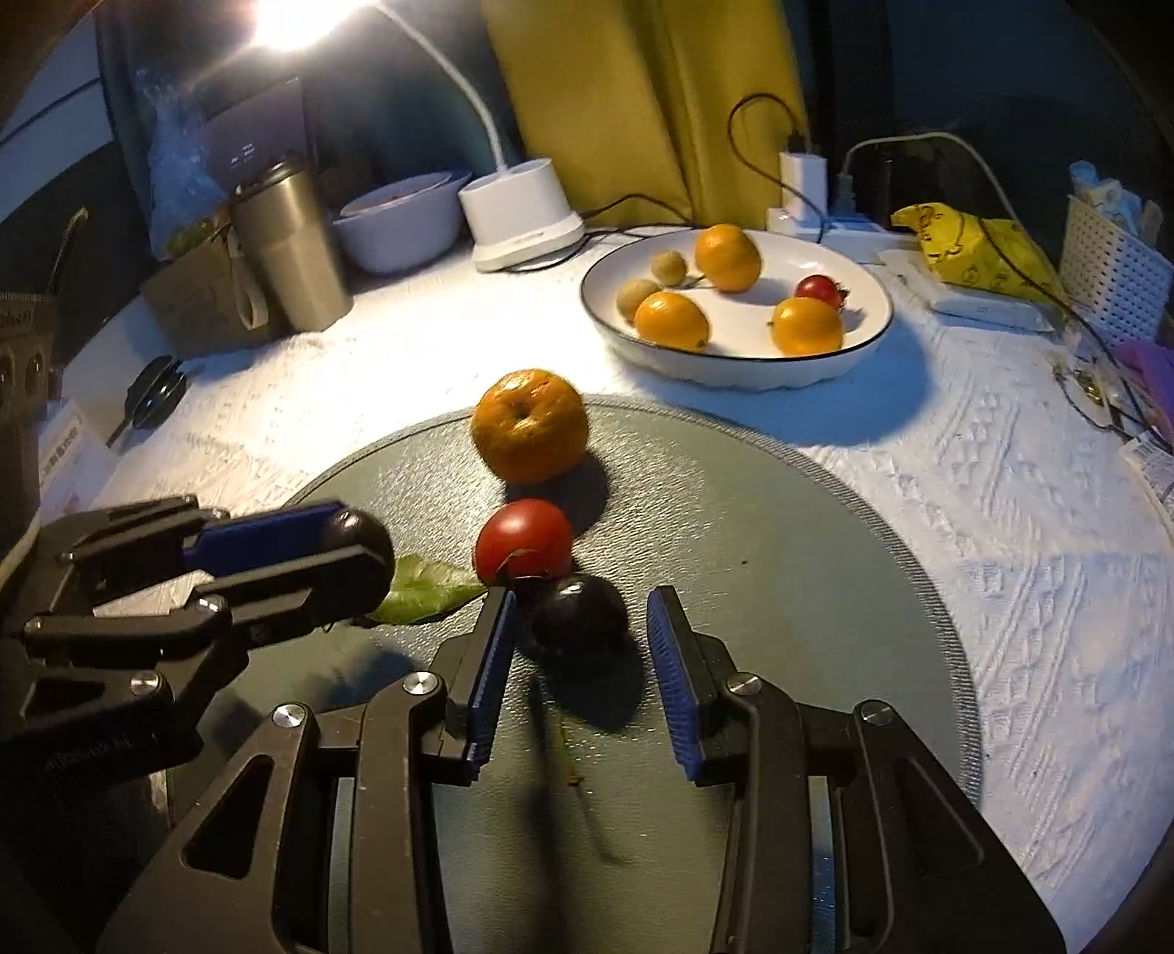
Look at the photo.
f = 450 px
Operator: Is the red tomato at (x=527, y=538) too big across to fit between gripper fingers set to 2 centimetres? Answer yes or no.
Robot: Yes.
Operator: In the image, going from the white oval fruit plate at (x=739, y=326) to the red tomato at (x=527, y=538), is the direction up or down?
Robot: Down.
Operator: Left or right: which way does the white oval fruit plate at (x=739, y=326) travel to reach the red tomato at (x=527, y=538) in this shot?
Robot: Left.
Operator: Measured from the camera, is the red tomato at (x=527, y=538) farther or closer than the white oval fruit plate at (x=739, y=326)?
Robot: Closer.
